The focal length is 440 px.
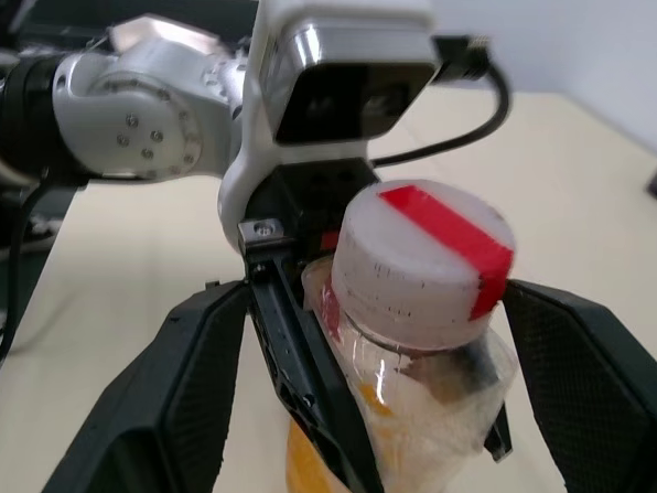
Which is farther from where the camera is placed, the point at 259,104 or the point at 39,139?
the point at 39,139

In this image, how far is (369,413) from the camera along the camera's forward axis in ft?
0.31

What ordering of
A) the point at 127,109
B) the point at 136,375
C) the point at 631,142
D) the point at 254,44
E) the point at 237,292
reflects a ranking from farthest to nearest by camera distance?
the point at 631,142, the point at 127,109, the point at 254,44, the point at 237,292, the point at 136,375

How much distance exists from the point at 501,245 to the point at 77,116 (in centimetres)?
19.7

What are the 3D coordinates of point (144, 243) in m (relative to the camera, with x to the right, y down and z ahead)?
(-0.145, -0.002, 0.342)

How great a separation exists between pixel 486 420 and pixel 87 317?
0.26 m

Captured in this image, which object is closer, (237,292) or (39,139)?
(237,292)

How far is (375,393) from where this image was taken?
0.314ft

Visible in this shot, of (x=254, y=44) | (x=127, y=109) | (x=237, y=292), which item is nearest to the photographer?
(x=237, y=292)

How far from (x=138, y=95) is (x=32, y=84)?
0.179ft

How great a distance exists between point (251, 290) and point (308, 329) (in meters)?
0.03

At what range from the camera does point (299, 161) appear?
15.0cm

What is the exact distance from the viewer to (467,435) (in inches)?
4.12

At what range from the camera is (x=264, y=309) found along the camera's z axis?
0.12m

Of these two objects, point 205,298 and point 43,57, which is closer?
point 205,298

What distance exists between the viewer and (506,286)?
9.4 cm

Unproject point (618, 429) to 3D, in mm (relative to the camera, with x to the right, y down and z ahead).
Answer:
(43, 27, 62)

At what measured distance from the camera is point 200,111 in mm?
198

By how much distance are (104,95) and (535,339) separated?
0.652 feet

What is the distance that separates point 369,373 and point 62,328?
0.821 feet

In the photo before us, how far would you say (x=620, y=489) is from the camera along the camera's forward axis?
0.206 ft

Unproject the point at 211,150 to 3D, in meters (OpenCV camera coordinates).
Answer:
(-0.057, -0.047, 0.212)

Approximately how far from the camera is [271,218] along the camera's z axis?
0.14m
